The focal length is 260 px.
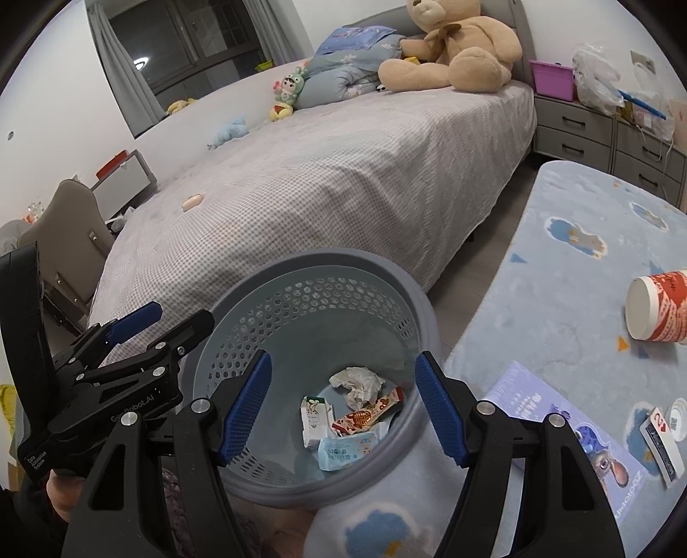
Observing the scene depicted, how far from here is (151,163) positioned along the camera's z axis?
3.801ft

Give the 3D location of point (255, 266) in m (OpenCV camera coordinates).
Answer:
(-0.121, -0.029, 0.347)

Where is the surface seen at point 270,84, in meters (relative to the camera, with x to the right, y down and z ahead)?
(-0.526, -1.449, 1.411)

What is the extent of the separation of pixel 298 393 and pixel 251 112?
178.6cm

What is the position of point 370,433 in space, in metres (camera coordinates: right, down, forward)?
(0.038, 0.207, 0.332)

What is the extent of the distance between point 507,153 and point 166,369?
104.4 centimetres

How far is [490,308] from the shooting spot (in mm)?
203

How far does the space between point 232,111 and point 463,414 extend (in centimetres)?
193.0

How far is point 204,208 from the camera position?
0.42m

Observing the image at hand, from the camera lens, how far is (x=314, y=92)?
120.9 cm

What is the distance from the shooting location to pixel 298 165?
39.9cm

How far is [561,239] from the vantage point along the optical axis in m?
0.22

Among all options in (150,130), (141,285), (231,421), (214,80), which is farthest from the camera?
(214,80)

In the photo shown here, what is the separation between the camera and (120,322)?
0.16 metres

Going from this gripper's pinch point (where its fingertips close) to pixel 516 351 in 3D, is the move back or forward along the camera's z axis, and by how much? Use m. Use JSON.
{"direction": "forward", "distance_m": 0.040}

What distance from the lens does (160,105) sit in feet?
3.73

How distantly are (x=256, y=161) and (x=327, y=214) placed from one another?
30.7cm

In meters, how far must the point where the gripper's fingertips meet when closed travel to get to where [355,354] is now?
0.29

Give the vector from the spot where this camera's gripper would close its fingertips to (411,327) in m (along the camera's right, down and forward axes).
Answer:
(0.060, 0.000, 0.106)

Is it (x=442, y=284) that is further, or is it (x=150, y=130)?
(x=150, y=130)

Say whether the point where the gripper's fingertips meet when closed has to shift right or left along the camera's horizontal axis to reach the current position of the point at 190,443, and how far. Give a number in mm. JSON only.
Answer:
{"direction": "left", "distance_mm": 45}

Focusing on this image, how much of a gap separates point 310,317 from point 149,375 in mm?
274

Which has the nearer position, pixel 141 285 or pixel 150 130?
pixel 141 285

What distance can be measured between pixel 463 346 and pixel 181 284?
33.0 cm

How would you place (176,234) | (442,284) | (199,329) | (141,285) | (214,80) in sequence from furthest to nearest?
(214,80) → (442,284) → (176,234) → (141,285) → (199,329)

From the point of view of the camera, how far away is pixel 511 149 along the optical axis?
2.410 ft

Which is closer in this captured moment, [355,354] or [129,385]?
[129,385]
